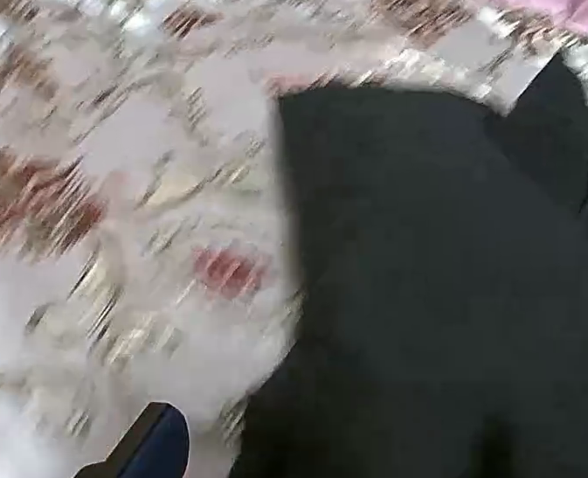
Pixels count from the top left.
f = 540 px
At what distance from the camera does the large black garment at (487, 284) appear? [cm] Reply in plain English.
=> Estimated at 23.1 centimetres.
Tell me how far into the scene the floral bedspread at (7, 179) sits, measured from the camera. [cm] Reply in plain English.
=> The camera is 34.0 centimetres from the floral bedspread at (7, 179).
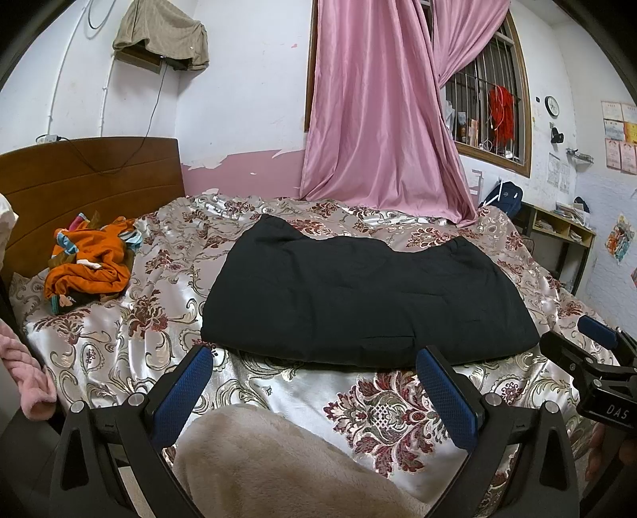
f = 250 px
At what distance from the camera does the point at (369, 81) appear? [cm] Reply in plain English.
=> Estimated at 105.8 centimetres.
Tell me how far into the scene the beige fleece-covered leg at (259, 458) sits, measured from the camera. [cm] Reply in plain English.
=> The camera is 12.9 centimetres from the beige fleece-covered leg at (259, 458).
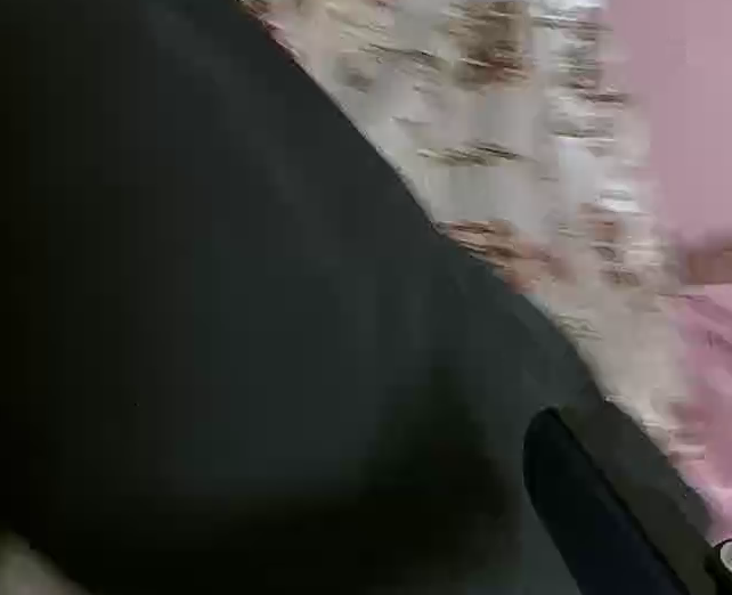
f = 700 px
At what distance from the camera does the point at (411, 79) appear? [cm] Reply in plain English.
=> Estimated at 30.3 centimetres.
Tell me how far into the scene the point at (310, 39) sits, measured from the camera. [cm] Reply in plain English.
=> The camera is 22.1 centimetres from the point at (310, 39).
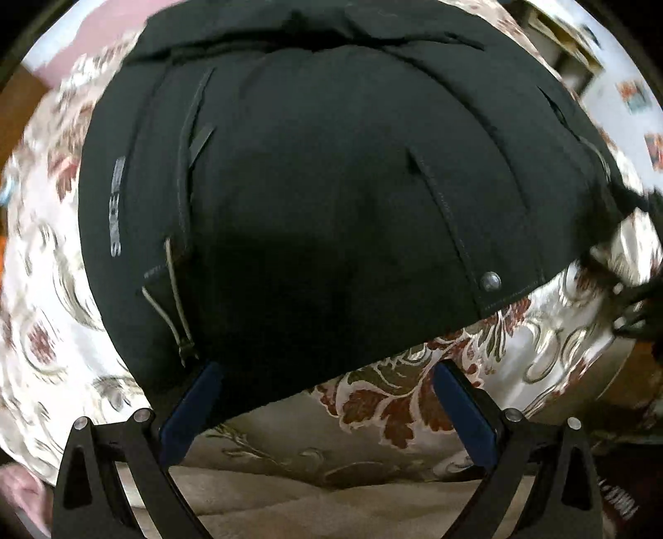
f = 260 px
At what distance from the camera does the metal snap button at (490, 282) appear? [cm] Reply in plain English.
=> Estimated at 12.6 centimetres.
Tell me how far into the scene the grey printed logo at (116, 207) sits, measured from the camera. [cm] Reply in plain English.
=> The camera is 11.7 centimetres from the grey printed logo at (116, 207).
